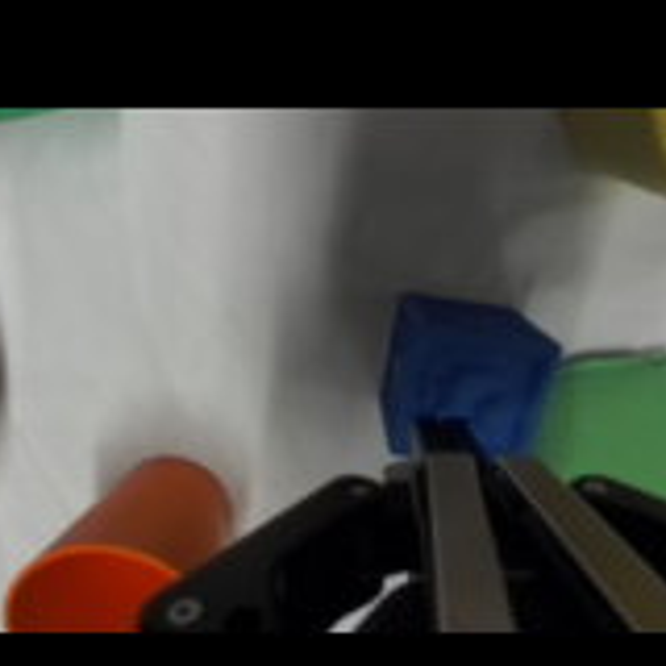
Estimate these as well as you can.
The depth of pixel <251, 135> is 21.9 cm.
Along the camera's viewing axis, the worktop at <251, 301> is 23.6 cm out.
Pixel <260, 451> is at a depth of 25.6 cm.
